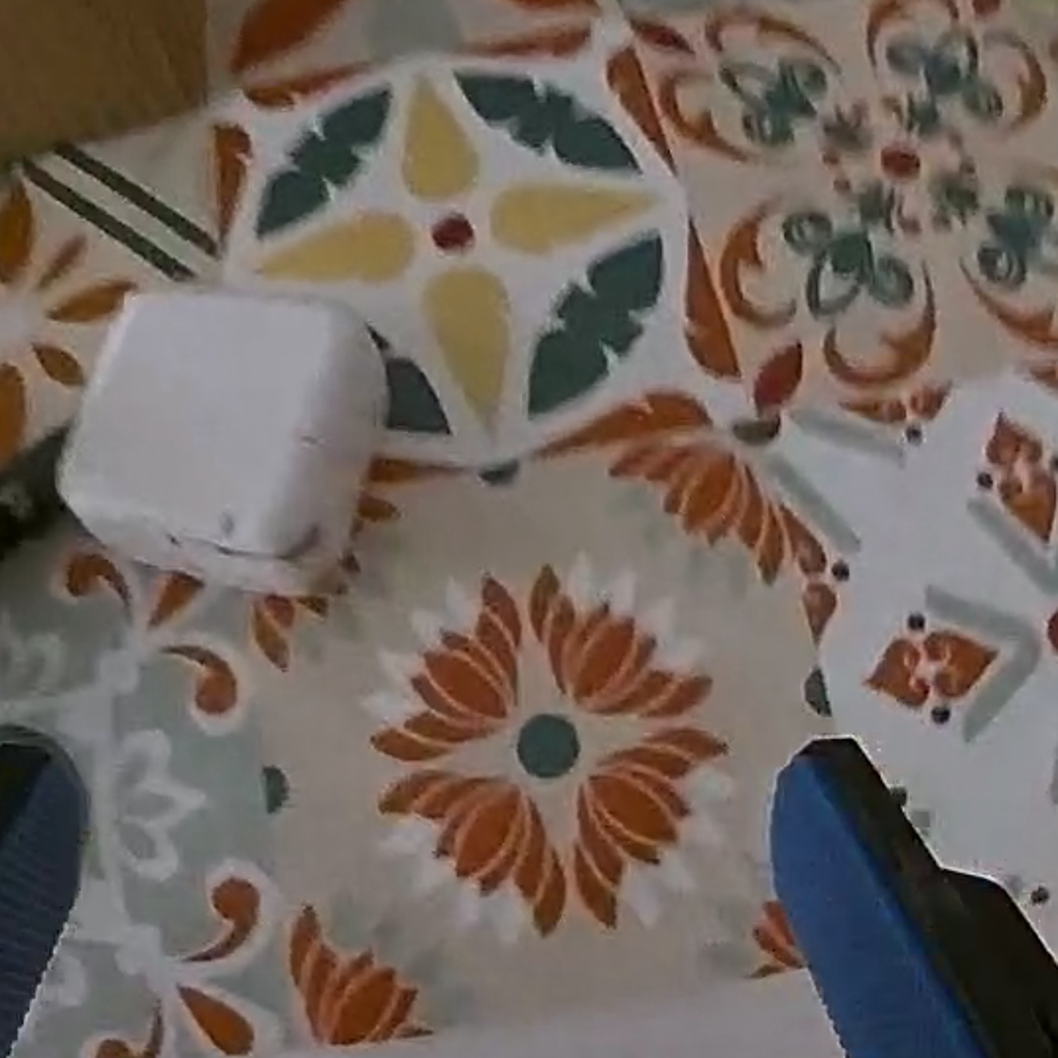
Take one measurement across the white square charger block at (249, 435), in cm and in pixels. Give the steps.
Physical size: about 4.7 cm
Edges: (88, 388), (366, 470)
Size in pixels = sqrt((366 - 88)^2 + (470 - 388)^2) = 290 px
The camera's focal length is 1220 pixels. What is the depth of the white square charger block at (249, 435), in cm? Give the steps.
Distance from the camera = focal length * physical size / size in pixels = 1220 * 4.7 / 290 = 19.8 cm
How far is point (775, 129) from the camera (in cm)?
23.3
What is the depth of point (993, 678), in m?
0.180
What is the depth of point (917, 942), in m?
0.082
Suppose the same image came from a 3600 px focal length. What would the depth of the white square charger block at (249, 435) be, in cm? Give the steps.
Distance from the camera = focal length * physical size / size in pixels = 3600 * 4.7 / 290 = 58.3 cm
